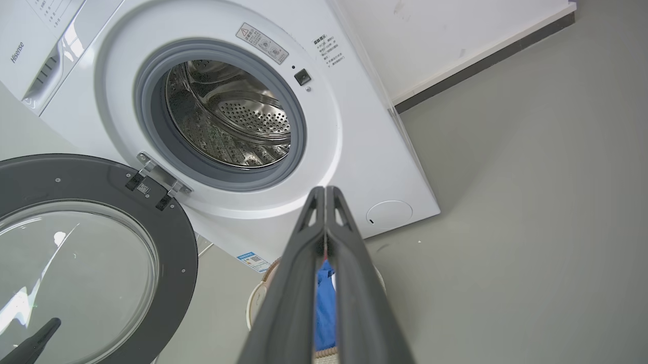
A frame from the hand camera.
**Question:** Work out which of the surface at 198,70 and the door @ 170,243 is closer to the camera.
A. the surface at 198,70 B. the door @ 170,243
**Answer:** B. the door @ 170,243

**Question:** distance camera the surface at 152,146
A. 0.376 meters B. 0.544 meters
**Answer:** B. 0.544 meters

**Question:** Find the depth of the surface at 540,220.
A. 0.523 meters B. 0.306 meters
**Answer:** A. 0.523 meters

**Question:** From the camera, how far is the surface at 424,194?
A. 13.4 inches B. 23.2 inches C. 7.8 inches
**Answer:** B. 23.2 inches

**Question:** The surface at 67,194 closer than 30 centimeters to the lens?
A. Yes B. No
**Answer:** B. No

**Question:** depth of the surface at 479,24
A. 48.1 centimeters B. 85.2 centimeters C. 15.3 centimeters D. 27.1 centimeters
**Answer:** B. 85.2 centimeters

